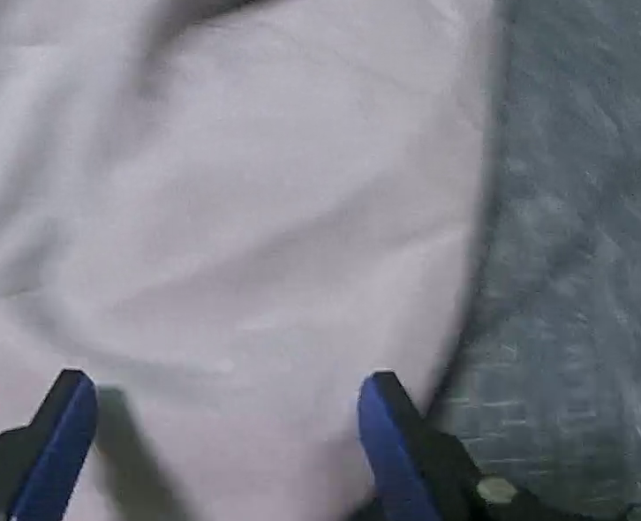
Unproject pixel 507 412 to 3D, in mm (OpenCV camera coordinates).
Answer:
(66, 52, 174)

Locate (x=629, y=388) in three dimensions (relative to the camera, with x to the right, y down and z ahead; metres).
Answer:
(0.115, 0.047, 0.171)

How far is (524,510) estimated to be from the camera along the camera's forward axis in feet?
0.246

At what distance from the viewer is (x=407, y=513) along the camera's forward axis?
8.8cm

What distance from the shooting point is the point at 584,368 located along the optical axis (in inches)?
6.98

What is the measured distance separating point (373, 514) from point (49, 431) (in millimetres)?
111

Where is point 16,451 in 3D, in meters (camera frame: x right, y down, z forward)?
(-0.052, 0.035, 0.081)

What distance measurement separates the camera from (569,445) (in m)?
0.165

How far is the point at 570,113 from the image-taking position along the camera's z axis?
232 mm

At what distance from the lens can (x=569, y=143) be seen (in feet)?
0.733

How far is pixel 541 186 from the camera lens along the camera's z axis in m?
0.214

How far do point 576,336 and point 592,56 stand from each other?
0.158 meters

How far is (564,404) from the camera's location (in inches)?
6.80

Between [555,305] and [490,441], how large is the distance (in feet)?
0.185

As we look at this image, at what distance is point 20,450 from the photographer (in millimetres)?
81
